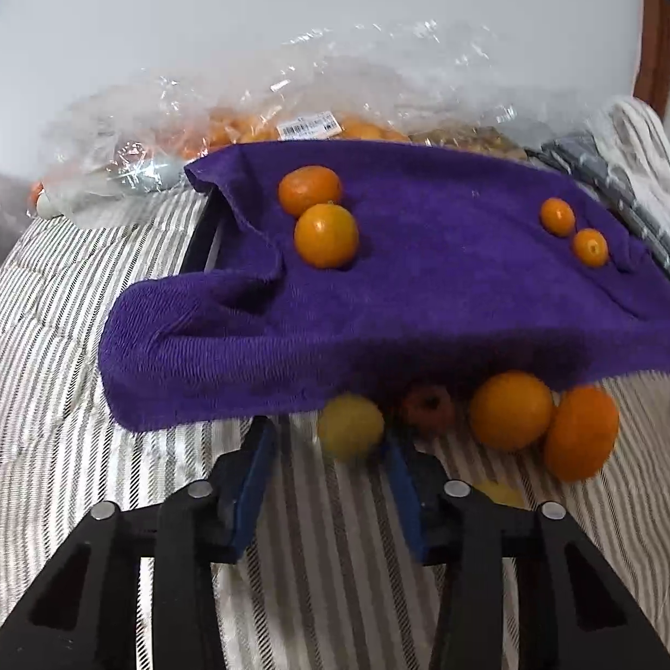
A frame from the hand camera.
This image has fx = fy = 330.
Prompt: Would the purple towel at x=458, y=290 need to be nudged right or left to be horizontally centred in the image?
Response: left

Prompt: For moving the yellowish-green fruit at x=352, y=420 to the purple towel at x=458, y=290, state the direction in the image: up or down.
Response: up

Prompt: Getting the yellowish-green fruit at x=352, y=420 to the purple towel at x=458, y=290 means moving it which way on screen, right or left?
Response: right

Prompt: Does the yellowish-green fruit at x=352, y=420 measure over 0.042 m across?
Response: no

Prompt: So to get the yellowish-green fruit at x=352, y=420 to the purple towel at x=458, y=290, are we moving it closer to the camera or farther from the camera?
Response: farther

